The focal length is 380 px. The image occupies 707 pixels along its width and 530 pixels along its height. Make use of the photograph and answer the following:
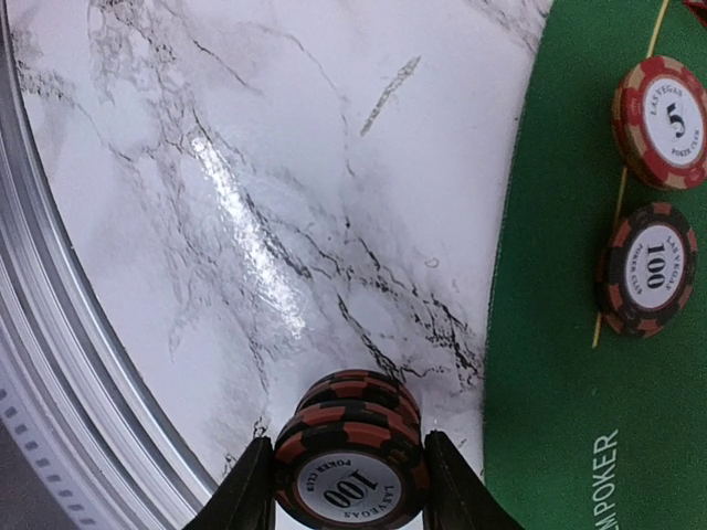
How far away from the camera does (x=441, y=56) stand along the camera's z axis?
0.095 m

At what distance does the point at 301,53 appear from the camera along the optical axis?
99 millimetres

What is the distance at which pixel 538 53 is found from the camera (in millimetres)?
90

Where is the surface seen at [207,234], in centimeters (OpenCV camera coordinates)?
(-4.2, -0.8, 11.0)

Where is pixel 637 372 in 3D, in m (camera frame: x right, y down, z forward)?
(0.101, 0.038, 0.101)

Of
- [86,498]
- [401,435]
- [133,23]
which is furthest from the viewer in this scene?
[86,498]

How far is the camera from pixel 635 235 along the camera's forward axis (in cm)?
8.8

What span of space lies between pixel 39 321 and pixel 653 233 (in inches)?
9.07

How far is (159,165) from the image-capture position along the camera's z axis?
0.108 m

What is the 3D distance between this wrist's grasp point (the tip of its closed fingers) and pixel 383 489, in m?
0.017

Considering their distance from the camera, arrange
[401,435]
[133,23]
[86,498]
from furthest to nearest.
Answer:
1. [86,498]
2. [133,23]
3. [401,435]

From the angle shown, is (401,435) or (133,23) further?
(133,23)

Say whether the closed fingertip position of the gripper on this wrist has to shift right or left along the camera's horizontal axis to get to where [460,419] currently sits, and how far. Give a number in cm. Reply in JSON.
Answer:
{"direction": "right", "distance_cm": 3.6}

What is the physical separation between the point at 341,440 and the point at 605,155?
107mm

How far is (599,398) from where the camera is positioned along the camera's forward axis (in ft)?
0.340

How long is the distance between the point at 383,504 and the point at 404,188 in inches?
3.26

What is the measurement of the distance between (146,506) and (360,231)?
0.161 meters

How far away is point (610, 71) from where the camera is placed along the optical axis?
0.087m

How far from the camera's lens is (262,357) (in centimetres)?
11.5

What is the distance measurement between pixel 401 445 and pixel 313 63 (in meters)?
0.102

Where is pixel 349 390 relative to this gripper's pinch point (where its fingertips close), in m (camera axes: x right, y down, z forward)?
(0.000, -0.016, 0.009)

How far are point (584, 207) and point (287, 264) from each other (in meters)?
0.089

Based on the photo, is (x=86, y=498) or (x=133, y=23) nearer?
(x=133, y=23)

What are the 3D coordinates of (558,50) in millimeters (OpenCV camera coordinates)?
(64, -63, 89)

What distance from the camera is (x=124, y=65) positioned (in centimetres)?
10.4

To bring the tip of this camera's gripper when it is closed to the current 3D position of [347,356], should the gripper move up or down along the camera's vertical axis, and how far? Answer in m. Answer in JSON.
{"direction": "up", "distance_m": 0.024}
